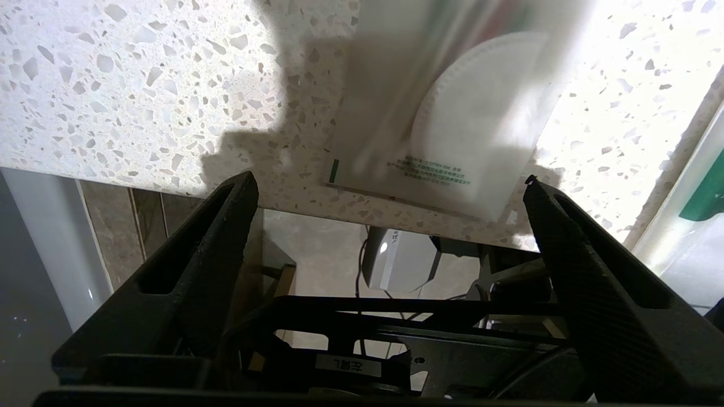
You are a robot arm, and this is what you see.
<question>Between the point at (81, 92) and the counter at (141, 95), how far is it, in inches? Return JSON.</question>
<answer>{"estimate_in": 0.8}</answer>
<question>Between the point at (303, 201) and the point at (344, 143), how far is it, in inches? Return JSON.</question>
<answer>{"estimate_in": 1.2}</answer>
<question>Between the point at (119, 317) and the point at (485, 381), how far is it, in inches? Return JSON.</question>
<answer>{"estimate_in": 8.8}</answer>
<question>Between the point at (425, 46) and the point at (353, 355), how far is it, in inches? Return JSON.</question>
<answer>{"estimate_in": 7.2}</answer>
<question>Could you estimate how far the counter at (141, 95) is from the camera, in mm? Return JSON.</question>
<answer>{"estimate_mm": 128}</answer>
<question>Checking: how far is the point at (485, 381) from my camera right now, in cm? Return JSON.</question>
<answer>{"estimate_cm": 23.4}</answer>
